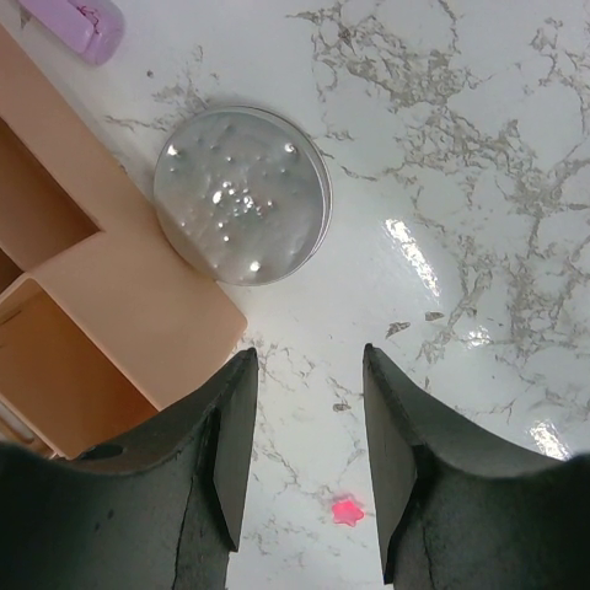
Relative to the gripper, the silver round lid seen at [242, 191] is on the left.
Measured at the fingertips, my distance to the peach desk organizer seen at [59, 343] is one hundred fifty-one millimetres.
To be level with the pink star seen at [347, 513], the gripper must still advance twelve millimetres.
The side offset from the fingertips to the pink star seen at [347, 513] works out to twenty-four millimetres right.
Only counting the approach direction, the silver round lid seen at [242, 191] is forward of the fingertip plane by ninety-nine millimetres.
